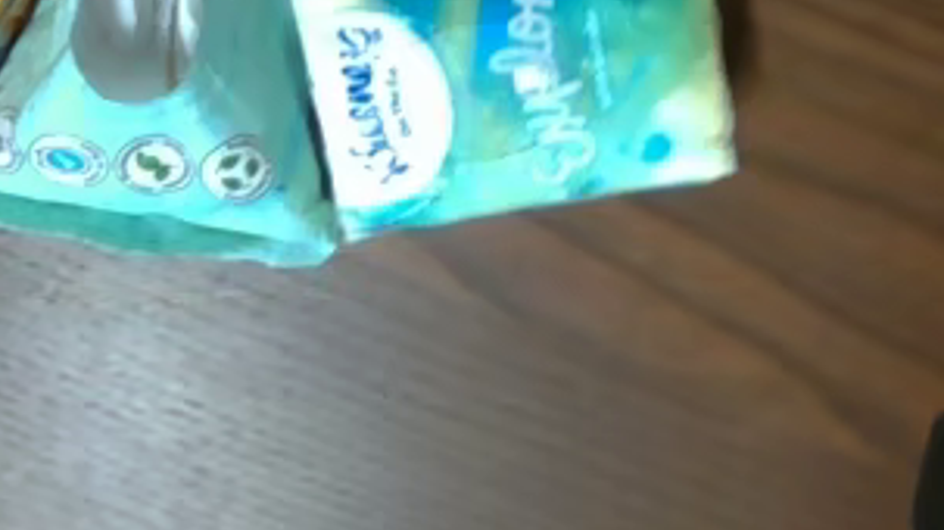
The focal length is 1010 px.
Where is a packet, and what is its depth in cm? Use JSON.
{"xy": [503, 38], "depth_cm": 17.5}
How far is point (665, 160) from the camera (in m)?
0.179
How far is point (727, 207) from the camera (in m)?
0.211
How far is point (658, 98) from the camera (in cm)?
17.6
